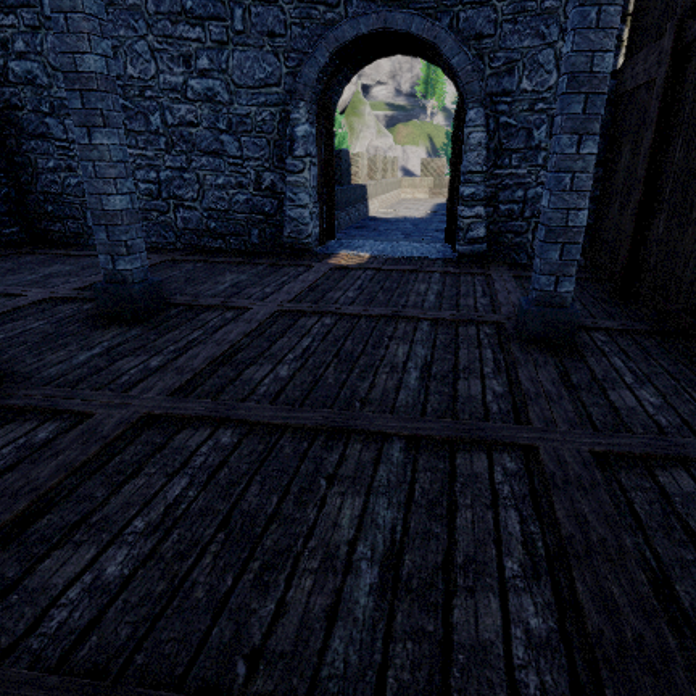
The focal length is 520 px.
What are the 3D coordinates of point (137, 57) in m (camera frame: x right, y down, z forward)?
(-3.72, -5.13, 10.19)

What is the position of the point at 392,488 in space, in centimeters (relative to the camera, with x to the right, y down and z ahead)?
(25, 80, 280)

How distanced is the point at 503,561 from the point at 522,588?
18cm

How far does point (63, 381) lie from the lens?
171 inches

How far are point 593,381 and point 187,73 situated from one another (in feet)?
30.2

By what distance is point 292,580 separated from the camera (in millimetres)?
2160

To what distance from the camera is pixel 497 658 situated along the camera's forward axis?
1.75 metres

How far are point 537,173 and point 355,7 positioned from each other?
161 inches

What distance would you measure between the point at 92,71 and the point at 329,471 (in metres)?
4.65

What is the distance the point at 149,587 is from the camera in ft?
7.04

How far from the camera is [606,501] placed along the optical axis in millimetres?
2595

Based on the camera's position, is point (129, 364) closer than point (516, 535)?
No

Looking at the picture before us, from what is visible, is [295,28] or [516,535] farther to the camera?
[295,28]

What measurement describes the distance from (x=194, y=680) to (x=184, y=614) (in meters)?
0.32

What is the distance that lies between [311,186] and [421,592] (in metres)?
9.16

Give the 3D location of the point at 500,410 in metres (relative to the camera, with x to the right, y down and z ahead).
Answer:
(1.14, 0.48, 3.76)

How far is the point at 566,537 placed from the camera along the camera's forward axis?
2333mm

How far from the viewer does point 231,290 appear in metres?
7.48

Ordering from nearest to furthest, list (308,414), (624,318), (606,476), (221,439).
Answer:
(606,476) → (221,439) → (308,414) → (624,318)

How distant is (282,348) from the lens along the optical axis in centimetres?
510

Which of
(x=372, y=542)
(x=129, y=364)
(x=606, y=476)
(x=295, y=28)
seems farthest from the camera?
(x=295, y=28)

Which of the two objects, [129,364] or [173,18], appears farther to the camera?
[173,18]

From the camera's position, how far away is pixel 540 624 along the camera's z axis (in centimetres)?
189
